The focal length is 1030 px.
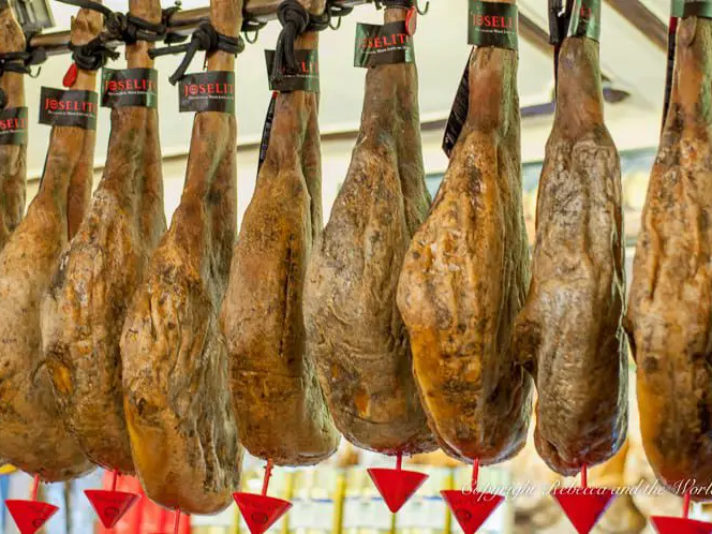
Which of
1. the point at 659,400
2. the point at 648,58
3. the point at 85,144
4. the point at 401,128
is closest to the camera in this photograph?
the point at 659,400

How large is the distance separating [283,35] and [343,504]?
2.71 m

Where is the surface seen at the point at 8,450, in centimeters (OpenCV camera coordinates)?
(-75, 39, 221)

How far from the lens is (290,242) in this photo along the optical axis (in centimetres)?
193

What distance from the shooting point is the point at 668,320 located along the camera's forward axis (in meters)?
1.48

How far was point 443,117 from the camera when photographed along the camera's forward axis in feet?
14.2

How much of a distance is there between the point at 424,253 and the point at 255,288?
0.38 m

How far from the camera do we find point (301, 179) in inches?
79.2

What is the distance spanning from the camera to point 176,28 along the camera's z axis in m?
2.26

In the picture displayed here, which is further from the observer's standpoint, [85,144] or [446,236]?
[85,144]

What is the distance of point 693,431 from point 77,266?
120cm

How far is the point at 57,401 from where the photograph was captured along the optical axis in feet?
6.85

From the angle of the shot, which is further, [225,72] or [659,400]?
[225,72]

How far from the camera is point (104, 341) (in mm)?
2030

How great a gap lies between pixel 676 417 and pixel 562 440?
7.4 inches

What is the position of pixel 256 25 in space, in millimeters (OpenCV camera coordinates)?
(-218, -532, 2267)

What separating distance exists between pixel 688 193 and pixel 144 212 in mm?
1152

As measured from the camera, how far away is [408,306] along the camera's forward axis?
165cm

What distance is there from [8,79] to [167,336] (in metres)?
0.98

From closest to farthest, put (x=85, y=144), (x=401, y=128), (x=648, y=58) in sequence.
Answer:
(x=401, y=128) < (x=85, y=144) < (x=648, y=58)

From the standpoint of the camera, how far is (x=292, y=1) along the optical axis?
207 centimetres

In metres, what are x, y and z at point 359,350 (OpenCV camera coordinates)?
(0.01, 0.14, 1.76)

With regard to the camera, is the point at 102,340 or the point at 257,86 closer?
the point at 102,340
